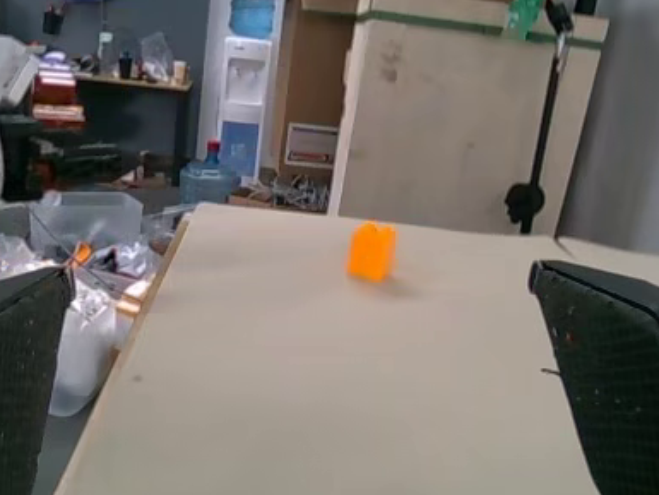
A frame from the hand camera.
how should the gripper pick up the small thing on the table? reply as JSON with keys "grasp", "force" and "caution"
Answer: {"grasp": "center the orange block between the two jaws and close on its opposite sides", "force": "light to start, increase only if it slips", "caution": "keep the jaws from scraping the tabletop"}
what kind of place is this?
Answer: It looks like a cluttered workshop or lab.
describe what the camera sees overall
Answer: Two dark gripper jaws frame a pale tabletop with a small bright orange block on it. Behind it are a large beige panel and a black pole-like stand, with a water dispenser and a blue water jug further back. The left side is cluttered, with clear plastic bins and bags below the table edge and a shelf of odds and ends against a dark wall.
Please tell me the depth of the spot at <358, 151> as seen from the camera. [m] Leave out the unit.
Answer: 1.238
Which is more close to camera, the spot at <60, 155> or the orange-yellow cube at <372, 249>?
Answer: spot at <60, 155>
